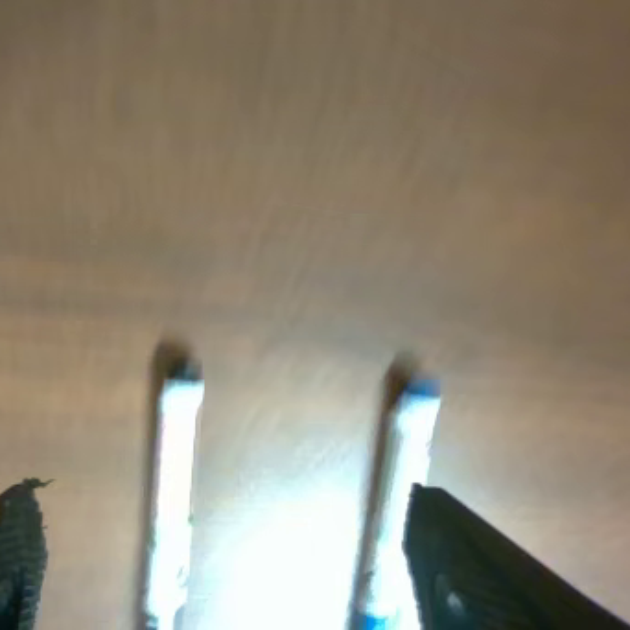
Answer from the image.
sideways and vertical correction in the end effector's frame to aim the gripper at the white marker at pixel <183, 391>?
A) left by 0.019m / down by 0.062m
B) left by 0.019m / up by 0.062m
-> A)
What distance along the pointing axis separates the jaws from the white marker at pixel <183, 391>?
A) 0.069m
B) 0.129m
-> B)
